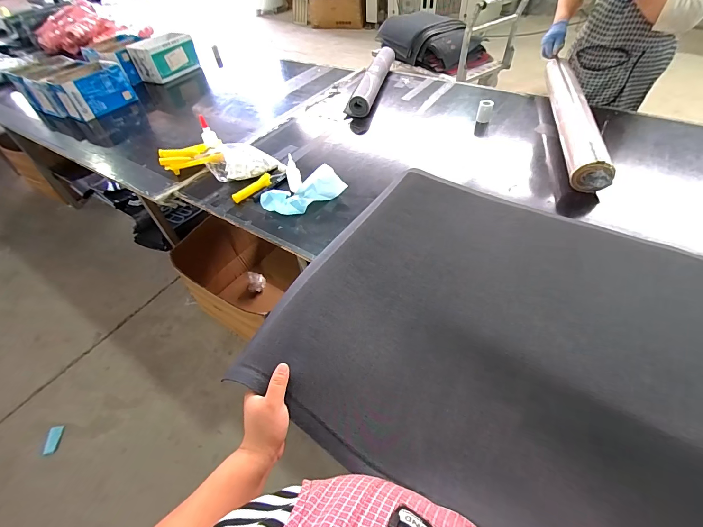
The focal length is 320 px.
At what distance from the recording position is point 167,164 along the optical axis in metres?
1.07

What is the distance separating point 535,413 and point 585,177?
71.8cm

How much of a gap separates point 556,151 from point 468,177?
352 millimetres

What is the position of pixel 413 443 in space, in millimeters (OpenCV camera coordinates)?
(96, 279, 502)

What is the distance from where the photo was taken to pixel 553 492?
481 mm

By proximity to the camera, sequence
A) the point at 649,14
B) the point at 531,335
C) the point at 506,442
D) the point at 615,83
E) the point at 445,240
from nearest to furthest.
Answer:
the point at 506,442
the point at 531,335
the point at 445,240
the point at 649,14
the point at 615,83

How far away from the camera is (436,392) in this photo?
1.844ft

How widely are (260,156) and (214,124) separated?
1.641 ft

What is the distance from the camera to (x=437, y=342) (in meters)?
0.62

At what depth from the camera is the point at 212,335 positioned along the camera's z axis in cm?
168.0

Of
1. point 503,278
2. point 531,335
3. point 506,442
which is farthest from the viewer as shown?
point 503,278

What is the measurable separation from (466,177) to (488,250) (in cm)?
35.6

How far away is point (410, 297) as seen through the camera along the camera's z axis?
0.68 m

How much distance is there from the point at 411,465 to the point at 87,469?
155.0 centimetres

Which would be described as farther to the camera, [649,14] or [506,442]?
[649,14]

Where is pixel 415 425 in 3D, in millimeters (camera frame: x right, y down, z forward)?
(104, 260, 520)

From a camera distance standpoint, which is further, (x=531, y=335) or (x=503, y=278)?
(x=503, y=278)

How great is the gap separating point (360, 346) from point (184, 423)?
46.65 inches

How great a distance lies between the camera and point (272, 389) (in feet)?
1.46

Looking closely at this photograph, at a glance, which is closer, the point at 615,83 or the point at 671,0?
the point at 671,0

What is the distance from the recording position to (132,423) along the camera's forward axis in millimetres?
1406

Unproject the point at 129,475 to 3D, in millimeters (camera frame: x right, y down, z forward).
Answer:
(-898, 857, 1316)

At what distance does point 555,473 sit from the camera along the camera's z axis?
0.49m
